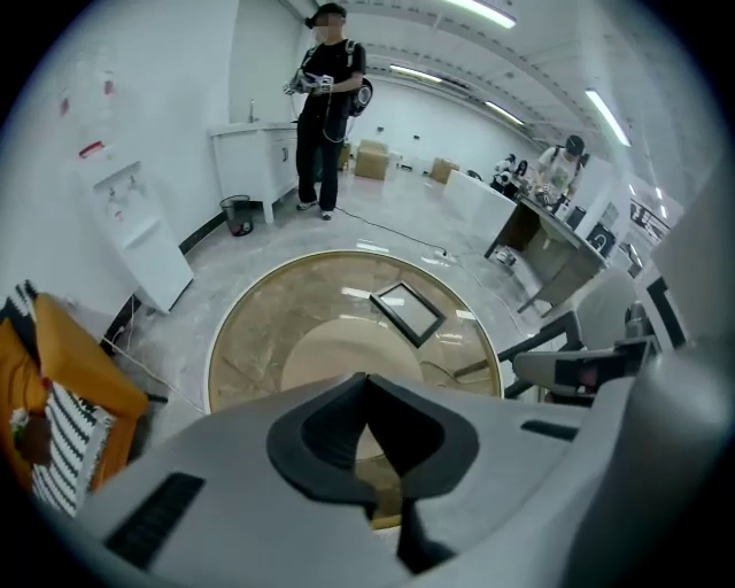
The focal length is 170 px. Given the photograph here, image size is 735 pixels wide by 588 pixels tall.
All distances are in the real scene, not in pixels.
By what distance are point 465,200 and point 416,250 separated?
6.222 feet

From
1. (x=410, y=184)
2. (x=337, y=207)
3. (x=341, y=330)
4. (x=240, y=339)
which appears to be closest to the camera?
(x=240, y=339)

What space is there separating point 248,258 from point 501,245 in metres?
2.289

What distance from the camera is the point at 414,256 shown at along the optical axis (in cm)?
137.8

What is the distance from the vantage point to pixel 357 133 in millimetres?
3954

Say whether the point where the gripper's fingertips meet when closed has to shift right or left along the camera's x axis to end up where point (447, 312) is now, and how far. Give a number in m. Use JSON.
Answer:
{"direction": "right", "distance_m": 0.214}

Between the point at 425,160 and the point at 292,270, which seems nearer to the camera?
the point at 292,270

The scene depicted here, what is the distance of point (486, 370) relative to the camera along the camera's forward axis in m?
0.336

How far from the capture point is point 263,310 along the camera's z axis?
0.359m

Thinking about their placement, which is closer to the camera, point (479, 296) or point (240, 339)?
point (240, 339)

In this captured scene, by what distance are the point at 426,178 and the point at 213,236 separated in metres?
5.084

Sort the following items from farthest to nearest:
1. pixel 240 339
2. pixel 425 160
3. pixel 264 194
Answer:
pixel 425 160
pixel 264 194
pixel 240 339

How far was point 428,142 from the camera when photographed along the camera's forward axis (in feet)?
13.157

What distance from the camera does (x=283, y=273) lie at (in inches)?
15.98

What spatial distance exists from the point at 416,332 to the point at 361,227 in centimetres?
138.1

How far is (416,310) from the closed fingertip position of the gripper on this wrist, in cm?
29.4

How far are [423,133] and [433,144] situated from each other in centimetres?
43.1

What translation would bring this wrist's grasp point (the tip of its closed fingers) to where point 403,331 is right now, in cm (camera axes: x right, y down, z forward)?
(6.9, 2.8, 23.3)

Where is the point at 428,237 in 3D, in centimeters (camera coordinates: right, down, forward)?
(65.1, -56.1, 168.6)

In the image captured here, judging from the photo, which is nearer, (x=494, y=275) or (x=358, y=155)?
(x=494, y=275)

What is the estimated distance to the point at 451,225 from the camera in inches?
81.21

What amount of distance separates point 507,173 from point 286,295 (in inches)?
206.76

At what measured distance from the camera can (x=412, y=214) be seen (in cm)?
203.4

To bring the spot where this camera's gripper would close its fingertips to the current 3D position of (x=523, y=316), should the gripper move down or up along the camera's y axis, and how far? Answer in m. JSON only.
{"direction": "down", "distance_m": 0.159}

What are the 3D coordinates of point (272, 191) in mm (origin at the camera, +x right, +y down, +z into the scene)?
(-775, -837, 1226)

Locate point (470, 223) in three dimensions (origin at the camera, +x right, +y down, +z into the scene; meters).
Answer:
(1.577, -1.030, 2.289)

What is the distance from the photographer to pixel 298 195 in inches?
72.06
